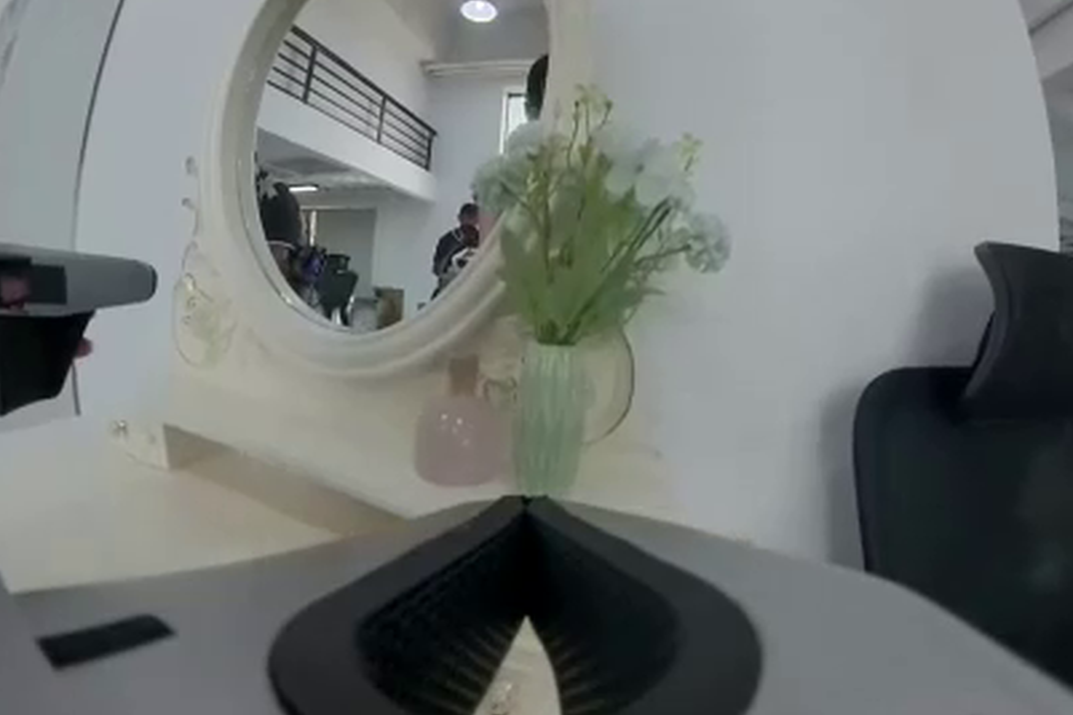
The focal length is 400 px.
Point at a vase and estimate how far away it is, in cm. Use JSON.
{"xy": [555, 392], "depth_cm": 27.8}
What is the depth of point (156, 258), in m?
0.530
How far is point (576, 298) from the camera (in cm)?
26.8
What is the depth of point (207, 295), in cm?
48.6
